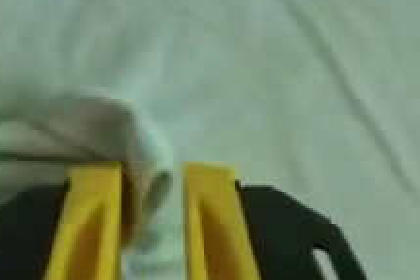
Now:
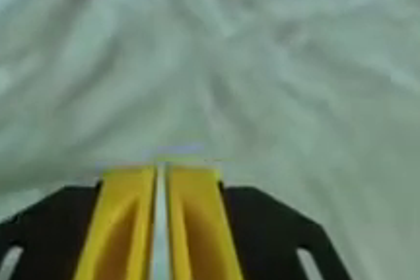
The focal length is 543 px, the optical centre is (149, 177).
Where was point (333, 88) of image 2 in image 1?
out of view
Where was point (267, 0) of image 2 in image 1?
out of view
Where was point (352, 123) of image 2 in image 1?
out of view
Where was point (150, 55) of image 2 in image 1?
out of view
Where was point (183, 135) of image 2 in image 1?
out of view
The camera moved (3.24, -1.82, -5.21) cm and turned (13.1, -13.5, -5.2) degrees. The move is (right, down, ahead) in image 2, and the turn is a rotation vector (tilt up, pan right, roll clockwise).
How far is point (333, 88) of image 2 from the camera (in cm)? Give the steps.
Match in image 1: out of view, so can't triangulate
Depth ≈ 26.3 cm
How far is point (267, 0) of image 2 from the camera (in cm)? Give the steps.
Match in image 1: out of view, so can't triangulate
Depth ≈ 29.4 cm
